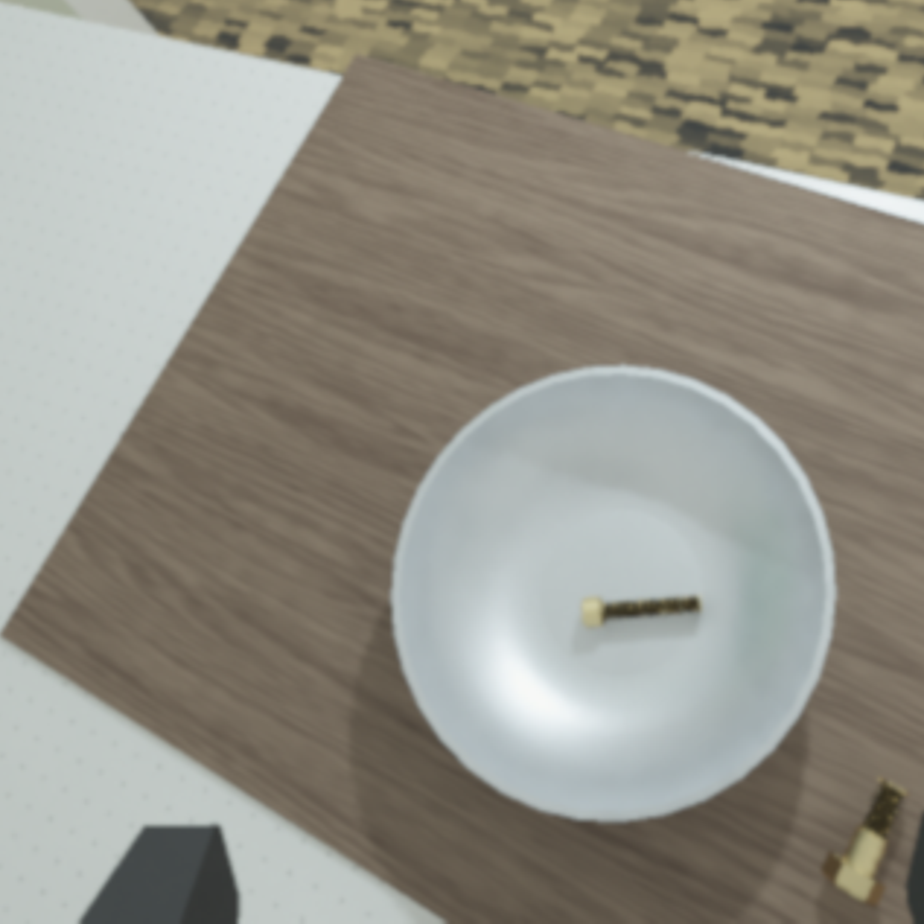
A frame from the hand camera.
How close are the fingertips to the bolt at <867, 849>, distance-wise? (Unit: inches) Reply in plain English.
The bolt at <867, 849> lies roughly 11.9in from the fingertips.
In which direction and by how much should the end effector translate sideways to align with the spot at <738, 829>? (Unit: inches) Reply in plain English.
For the fingers to line up with the spot at <738, 829>, the hand should shift 2.6in to the right.
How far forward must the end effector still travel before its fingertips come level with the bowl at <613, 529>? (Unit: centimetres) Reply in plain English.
The forward offset of the bowl at <613, 529> from the gripper's fingertips along the approach axis is 27.5cm.
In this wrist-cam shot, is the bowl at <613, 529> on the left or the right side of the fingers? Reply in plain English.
Horizontally, the bowl at <613, 529> is offset from the gripper to the right.
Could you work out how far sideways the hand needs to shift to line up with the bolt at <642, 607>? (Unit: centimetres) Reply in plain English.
Laterally, the bolt at <642, 607> lies away from the gripper tips by 3.3cm to the right.
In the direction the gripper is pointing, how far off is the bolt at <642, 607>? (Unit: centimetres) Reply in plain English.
The forward distance from the fingertips along the gripper's pointing direction to the bolt at <642, 607> is 24.0cm.
